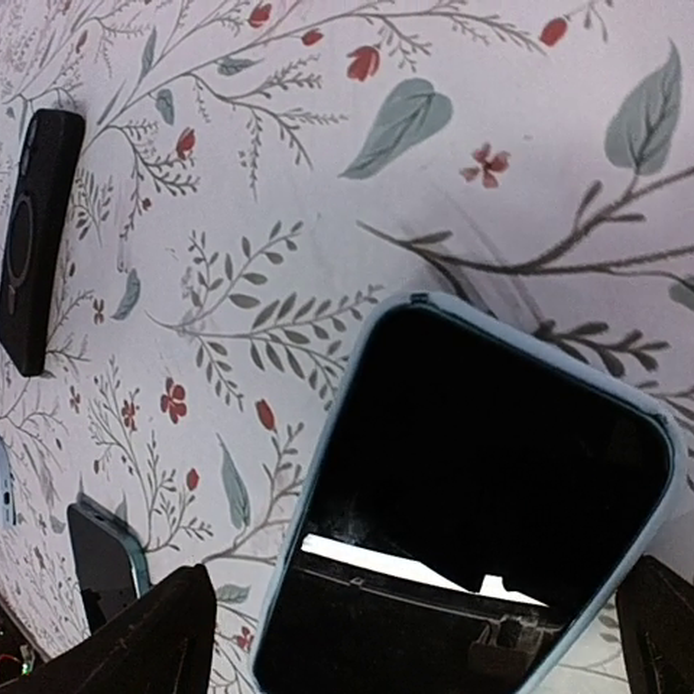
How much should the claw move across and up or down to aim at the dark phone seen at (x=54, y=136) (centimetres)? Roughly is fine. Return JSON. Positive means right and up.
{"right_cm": -19, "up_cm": 10}
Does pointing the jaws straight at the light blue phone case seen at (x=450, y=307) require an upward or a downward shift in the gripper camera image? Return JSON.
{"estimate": "up"}
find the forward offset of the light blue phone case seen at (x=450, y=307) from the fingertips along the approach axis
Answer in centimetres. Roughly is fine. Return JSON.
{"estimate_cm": 4}
